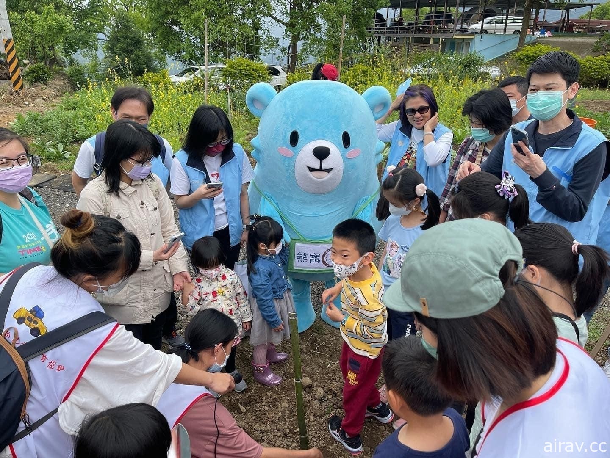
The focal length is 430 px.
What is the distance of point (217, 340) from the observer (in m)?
2.12

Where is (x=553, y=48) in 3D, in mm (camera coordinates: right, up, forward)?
(10743, 7794, 18688)

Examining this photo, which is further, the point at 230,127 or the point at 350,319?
the point at 230,127

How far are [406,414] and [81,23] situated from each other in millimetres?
23354

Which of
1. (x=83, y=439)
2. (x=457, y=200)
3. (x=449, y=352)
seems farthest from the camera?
(x=457, y=200)

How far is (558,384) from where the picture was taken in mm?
1111

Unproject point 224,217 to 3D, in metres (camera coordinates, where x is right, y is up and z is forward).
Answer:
(-0.62, 0.09, 3.31)

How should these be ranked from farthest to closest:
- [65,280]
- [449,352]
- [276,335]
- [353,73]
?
[353,73] → [276,335] → [65,280] → [449,352]

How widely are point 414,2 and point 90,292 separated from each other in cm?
3043

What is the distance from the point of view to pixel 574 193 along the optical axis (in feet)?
7.94

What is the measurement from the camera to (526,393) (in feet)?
3.66

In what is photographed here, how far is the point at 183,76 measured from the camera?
15031 millimetres

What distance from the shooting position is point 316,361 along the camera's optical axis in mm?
3408

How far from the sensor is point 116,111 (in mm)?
3225

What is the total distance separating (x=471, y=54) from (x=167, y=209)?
607 inches

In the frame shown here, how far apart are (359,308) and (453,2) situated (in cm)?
2939

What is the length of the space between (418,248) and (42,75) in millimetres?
17521

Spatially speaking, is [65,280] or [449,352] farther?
[65,280]

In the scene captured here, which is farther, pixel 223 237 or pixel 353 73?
pixel 353 73

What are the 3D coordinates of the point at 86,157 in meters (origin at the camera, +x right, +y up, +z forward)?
(-1.52, 0.50, 3.00)

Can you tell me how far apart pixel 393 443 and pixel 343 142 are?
7.16 feet

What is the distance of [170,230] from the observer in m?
2.84

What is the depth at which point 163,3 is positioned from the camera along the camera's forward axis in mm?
16922
